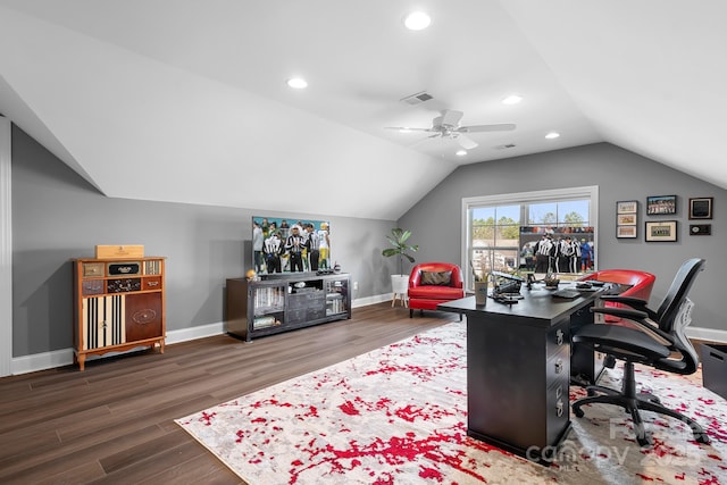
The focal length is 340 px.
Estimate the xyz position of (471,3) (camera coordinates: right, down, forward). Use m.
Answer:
(0.68, -1.50, 2.17)

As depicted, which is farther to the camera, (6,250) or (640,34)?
(6,250)

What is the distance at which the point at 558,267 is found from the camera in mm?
5625

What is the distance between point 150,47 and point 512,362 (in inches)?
131

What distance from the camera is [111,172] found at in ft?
11.8

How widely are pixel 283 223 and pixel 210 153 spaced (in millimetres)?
1424

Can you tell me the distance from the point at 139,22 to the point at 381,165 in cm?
380

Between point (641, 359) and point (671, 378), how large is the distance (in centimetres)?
151

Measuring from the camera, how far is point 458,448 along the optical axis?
2035 mm

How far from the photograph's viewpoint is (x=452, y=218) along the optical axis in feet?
22.4

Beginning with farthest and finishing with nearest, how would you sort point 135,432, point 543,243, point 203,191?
point 543,243
point 203,191
point 135,432

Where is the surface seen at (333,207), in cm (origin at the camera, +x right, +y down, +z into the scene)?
(-53, -62, 603)

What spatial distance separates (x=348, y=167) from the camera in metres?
5.30

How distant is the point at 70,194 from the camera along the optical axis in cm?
355

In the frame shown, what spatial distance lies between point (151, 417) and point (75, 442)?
42 centimetres

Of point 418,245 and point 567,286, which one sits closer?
point 567,286

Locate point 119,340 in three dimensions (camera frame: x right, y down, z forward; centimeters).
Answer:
(-250, 100, 353)

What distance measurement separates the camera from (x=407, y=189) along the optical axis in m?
6.63

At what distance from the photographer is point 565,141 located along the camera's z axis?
520 cm

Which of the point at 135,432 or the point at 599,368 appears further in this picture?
the point at 599,368

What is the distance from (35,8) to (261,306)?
3382 millimetres

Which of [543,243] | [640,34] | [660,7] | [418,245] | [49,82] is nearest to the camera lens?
[660,7]

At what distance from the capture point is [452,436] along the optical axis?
7.09ft
